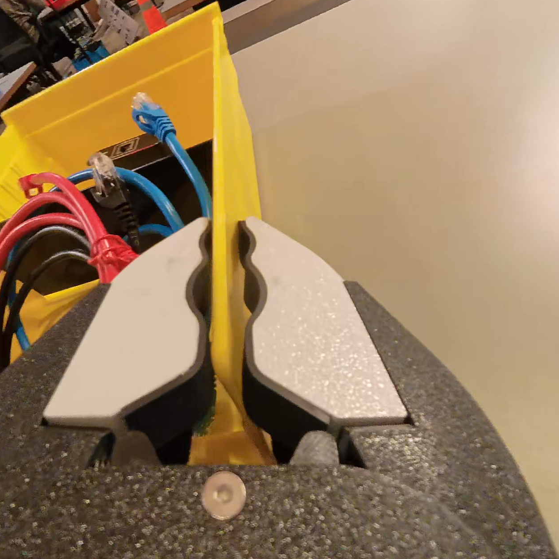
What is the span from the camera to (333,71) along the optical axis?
0.336 metres

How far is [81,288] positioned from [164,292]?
0.642 feet

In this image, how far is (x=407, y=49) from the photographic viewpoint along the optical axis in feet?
1.041

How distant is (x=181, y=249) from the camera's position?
10.3 centimetres

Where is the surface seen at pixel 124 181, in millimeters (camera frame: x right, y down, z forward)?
(-84, -53, 177)

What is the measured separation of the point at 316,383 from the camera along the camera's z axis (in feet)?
0.239

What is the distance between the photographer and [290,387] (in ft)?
0.234

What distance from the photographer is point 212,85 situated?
28.4 cm

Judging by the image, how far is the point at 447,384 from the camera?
77mm

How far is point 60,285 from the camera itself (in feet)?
0.810

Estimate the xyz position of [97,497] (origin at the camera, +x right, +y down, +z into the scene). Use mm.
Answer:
(-25, 30, 48)

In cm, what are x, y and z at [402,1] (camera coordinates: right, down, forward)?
(12.2, -28.8, 37.0)

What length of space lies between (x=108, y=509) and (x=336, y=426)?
0.038 meters

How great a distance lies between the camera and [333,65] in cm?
34.0
